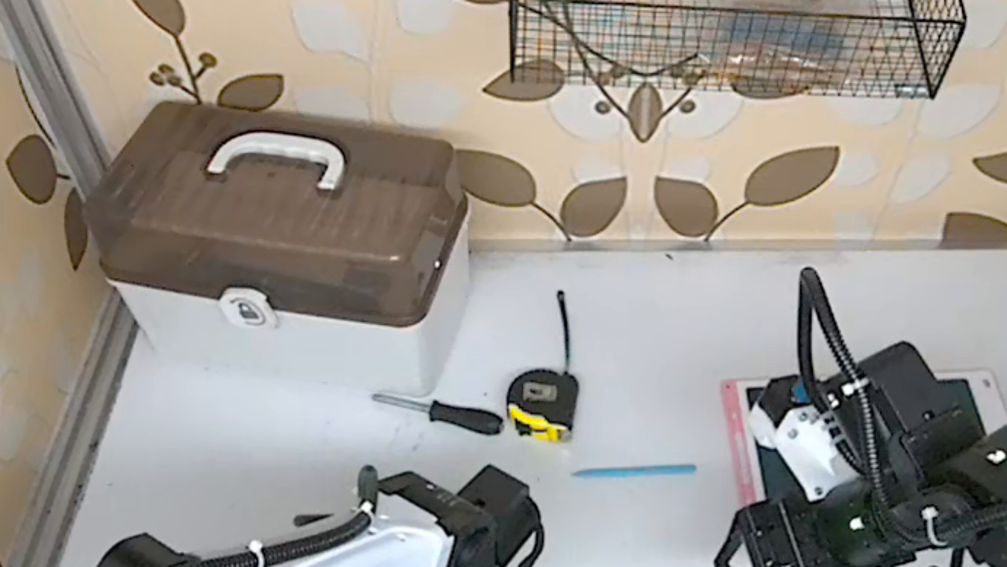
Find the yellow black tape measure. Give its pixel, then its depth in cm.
(542, 405), 105.4 cm
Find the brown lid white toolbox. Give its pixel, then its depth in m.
(330, 251), 0.945 m
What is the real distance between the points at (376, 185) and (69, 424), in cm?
45.1
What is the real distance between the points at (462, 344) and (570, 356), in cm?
11.6
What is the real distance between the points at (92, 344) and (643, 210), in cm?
64.5
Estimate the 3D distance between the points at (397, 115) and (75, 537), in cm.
52.5
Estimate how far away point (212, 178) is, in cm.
100.3
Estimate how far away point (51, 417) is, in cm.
112.2
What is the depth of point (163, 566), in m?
0.51
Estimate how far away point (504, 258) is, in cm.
123.3
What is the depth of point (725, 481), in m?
1.04
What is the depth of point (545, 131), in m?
1.14
